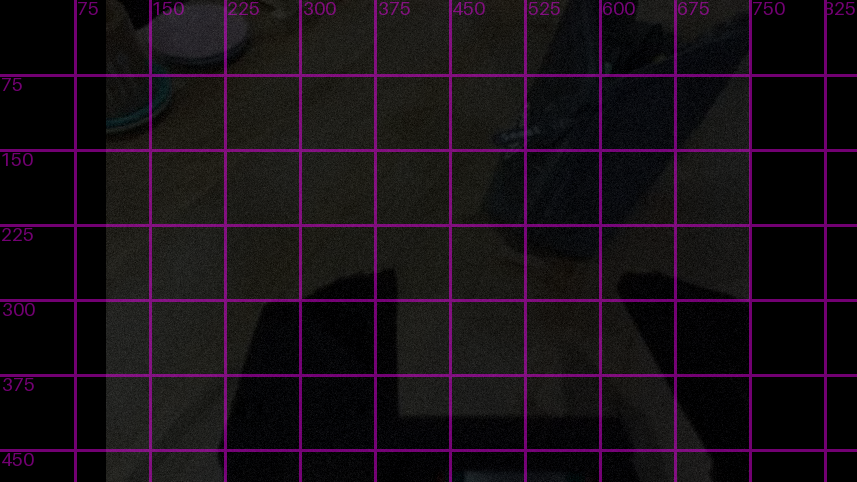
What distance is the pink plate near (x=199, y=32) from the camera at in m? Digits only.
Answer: 0.39
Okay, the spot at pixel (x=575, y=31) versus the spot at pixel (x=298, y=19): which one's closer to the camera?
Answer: spot at pixel (x=575, y=31)
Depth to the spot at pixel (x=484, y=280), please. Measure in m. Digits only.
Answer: 0.29
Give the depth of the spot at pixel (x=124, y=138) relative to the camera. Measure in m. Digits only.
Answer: 0.33
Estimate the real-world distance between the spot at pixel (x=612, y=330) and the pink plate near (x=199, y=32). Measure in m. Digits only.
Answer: 0.38
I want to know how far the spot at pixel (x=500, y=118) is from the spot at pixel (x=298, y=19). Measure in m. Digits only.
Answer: 0.20
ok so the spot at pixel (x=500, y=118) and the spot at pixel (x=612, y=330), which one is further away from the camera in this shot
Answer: spot at pixel (x=500, y=118)
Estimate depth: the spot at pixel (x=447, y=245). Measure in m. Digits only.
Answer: 0.30
